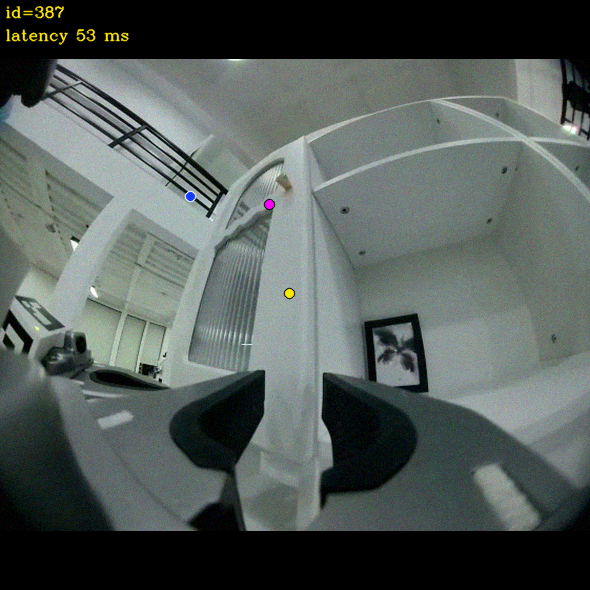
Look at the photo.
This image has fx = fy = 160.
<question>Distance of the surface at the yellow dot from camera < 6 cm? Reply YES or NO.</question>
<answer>NO.</answer>
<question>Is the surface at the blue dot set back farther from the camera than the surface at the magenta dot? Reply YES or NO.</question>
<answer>YES.</answer>
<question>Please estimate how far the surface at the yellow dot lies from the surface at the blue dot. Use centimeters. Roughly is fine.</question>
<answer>~234 cm.</answer>
